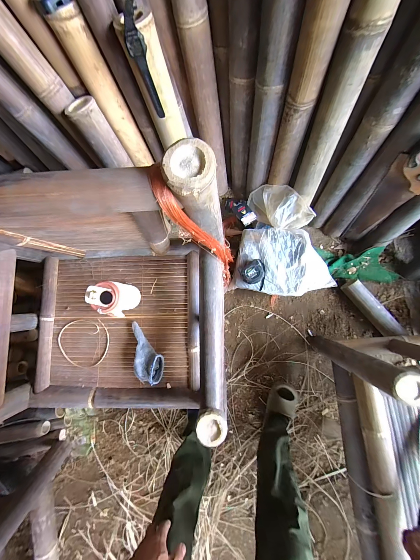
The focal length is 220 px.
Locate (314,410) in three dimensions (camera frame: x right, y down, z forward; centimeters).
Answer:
(43.4, 54.1, 89.8)

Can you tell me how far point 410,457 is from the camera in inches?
23.35

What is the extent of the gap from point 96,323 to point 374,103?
0.940m

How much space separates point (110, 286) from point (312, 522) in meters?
1.199

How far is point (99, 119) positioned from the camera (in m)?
0.585

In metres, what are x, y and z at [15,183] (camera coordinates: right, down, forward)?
(-0.276, -0.137, 0.308)

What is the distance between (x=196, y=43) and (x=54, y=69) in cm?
35.6

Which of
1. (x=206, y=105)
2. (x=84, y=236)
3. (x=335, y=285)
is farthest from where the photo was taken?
(x=335, y=285)

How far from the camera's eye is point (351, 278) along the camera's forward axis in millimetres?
935

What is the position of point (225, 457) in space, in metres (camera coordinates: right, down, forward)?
(0.064, 0.738, 0.902)

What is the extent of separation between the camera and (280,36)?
0.441 metres

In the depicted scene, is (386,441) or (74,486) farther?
(74,486)

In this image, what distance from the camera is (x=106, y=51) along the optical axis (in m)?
0.492

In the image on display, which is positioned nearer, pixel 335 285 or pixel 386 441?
pixel 386 441

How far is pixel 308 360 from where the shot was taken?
0.920 m

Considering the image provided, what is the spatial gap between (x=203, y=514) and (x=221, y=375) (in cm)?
79.5

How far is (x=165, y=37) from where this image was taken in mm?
541

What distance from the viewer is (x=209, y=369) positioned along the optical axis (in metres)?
0.510

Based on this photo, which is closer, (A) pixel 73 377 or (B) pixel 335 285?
(A) pixel 73 377

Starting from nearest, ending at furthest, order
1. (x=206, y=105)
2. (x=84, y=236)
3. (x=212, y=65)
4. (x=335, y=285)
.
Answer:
(x=84, y=236) → (x=212, y=65) → (x=206, y=105) → (x=335, y=285)

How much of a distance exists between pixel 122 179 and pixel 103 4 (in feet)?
1.411

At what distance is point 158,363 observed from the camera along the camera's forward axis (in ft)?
2.026

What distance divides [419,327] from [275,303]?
1.965 ft
